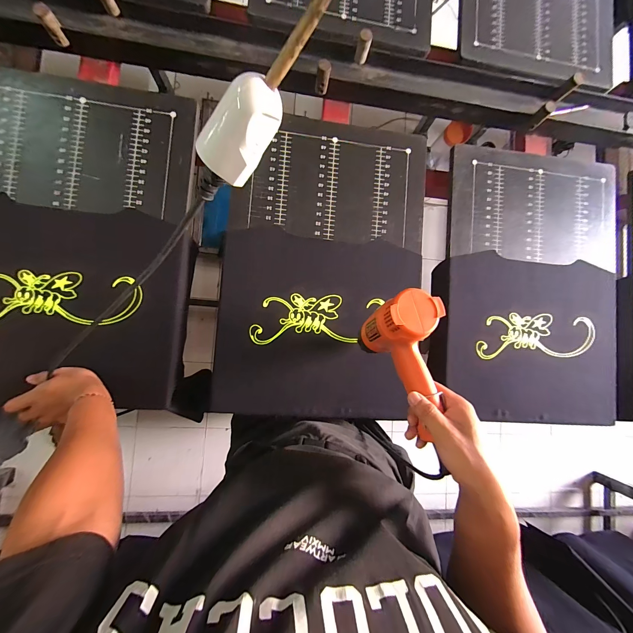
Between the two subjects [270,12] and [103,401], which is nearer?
[103,401]

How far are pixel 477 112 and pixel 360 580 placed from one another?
86.8 cm

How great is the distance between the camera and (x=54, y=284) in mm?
502

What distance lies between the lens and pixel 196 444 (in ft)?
4.632

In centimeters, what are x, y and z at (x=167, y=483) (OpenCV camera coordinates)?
(-73.6, 82.5, 137.4)

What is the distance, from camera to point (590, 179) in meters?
0.654

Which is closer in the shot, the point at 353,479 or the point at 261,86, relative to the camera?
the point at 261,86

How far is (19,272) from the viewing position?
1.610ft

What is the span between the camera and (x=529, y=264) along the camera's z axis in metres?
0.603

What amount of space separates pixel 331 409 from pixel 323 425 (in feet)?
0.134

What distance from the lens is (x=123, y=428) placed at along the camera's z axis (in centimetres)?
126.6

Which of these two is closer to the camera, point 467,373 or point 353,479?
point 353,479

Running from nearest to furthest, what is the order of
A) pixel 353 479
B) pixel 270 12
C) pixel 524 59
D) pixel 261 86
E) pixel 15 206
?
1. pixel 261 86
2. pixel 353 479
3. pixel 15 206
4. pixel 270 12
5. pixel 524 59

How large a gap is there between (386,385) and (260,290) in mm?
307

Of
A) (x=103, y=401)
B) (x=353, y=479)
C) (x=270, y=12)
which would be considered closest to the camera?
(x=353, y=479)

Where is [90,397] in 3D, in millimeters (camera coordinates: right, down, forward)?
(-351, 125, 431)

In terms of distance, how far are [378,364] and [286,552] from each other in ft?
1.157

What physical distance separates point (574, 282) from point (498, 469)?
1.525 metres

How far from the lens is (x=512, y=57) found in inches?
25.74

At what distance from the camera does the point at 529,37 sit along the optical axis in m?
0.674

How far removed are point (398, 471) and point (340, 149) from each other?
63.9 cm

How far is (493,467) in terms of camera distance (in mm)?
1647

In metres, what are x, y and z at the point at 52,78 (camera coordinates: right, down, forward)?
(-0.482, -0.435, 0.507)
